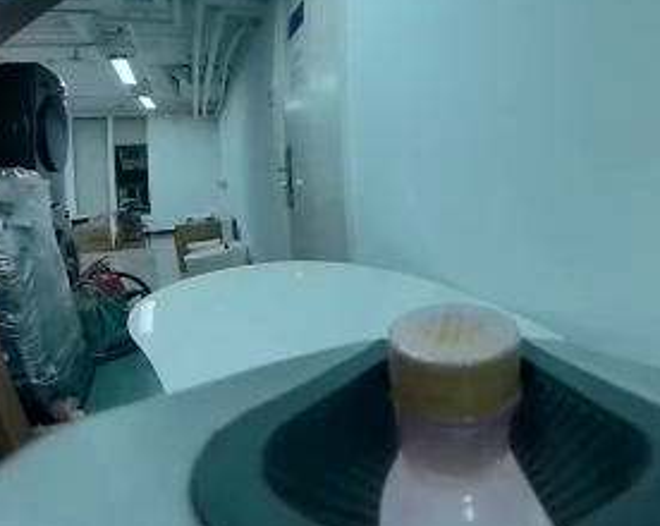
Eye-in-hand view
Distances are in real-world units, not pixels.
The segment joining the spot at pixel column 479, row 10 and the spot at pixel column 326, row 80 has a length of 0.80 m.
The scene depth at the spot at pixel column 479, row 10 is 0.50 m.
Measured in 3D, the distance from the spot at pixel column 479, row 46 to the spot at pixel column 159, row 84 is 3.82 m.
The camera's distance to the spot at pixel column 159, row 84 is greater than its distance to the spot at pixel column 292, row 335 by 2.80 m.
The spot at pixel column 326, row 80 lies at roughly 1.22 m from the camera.
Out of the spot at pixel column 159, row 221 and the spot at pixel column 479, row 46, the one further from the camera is the spot at pixel column 159, row 221.
